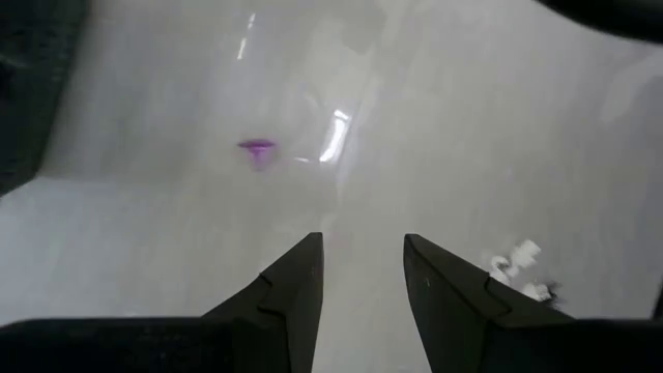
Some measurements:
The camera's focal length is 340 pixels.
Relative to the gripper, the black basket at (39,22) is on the left.
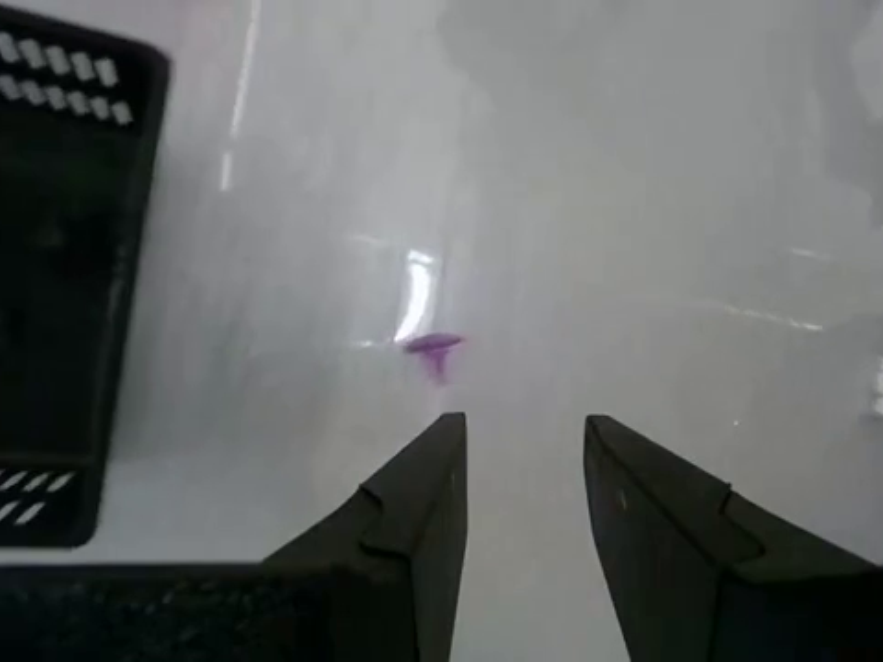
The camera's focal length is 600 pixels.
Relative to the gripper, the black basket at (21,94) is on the left.
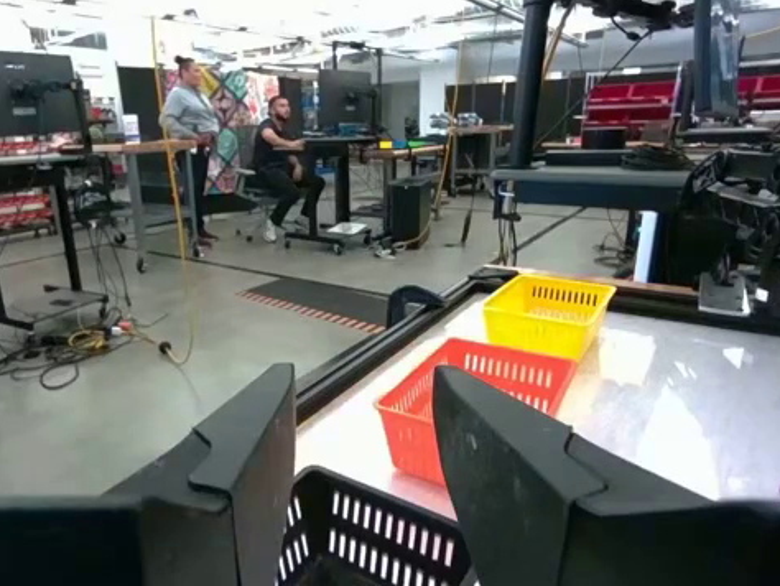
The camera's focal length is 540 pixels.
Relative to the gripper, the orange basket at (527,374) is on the right.
